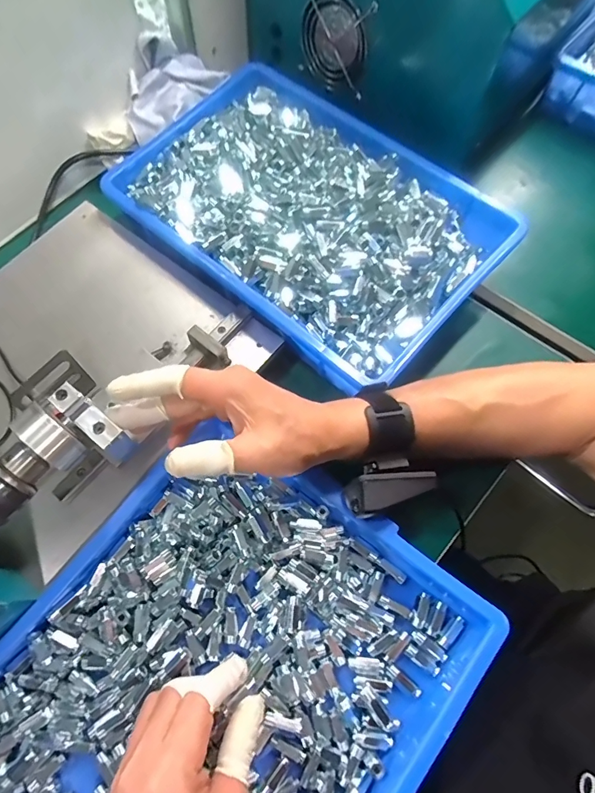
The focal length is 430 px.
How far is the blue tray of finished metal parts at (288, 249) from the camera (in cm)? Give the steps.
Edge pixels: (190, 109), (446, 321)
Physical size ≈ 34.8 cm
Apparent size = sqrt((446 - 190)^2 + (321 - 109)^2) = 332 px
Depth = focal length * physical size / apparent size = 430 * 34.8 / 332 = 45.1 cm
